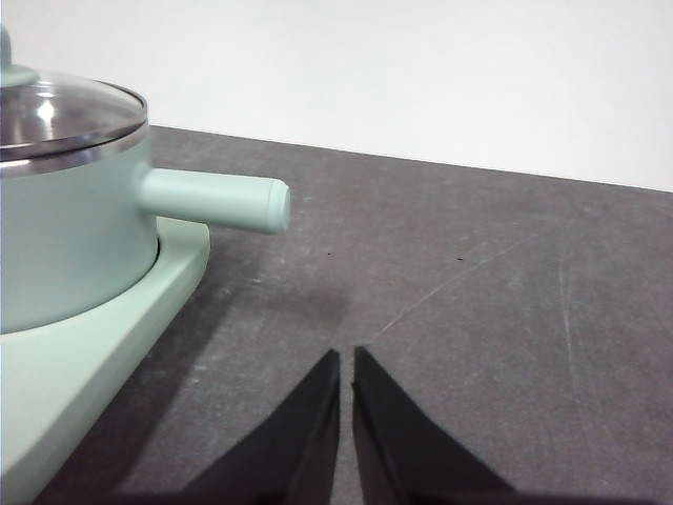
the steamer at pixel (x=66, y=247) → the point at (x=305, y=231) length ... 26.5 cm
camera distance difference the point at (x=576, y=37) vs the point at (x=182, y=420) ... 35.0 cm
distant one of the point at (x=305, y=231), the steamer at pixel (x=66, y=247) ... the point at (x=305, y=231)
